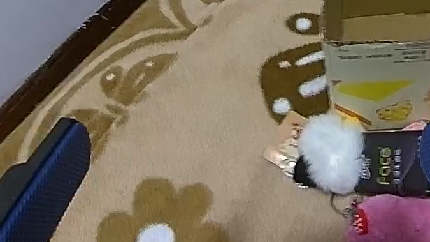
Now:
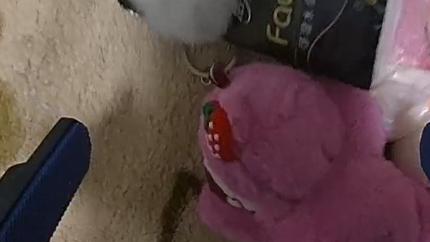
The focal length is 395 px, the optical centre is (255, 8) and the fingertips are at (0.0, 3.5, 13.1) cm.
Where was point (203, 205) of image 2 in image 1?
out of view
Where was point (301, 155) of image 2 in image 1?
[402, 228]
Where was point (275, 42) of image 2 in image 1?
[382, 184]
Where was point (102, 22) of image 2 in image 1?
[281, 191]
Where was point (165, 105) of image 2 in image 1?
[323, 229]
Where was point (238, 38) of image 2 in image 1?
[362, 187]
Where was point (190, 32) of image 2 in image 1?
[337, 187]
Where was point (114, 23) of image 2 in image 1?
[289, 191]
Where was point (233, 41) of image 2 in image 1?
[359, 191]
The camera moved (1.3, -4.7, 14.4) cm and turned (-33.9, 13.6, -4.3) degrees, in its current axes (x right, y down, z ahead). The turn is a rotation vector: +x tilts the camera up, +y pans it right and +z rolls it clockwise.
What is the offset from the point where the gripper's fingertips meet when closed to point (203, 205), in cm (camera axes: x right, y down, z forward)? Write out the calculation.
Same point in image 1: out of view, so can't triangulate
Depth by eye: about 13.6 cm
Right of the camera: about -2.0 cm
Down from the camera: about 7.5 cm
From the fingertips = (right, down, depth) - fingertips = (-2.0, 7.5, 13.6) - (0.0, 3.5, 13.1) = (-2.0, 4.0, 0.5) cm
Between the fingers? no
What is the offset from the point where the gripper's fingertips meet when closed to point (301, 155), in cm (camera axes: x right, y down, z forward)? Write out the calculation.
Same point in image 1: (402, 228)
Lens distortion: too large to triangulate
Depth by eye: about 11.0 cm
Right of the camera: about 1.4 cm
Down from the camera: about 4.3 cm
From the fingertips = (right, down, depth) - fingertips = (1.4, 4.3, 11.0) - (0.0, 3.5, 13.1) = (1.4, 0.8, -2.1) cm
Between the fingers? yes
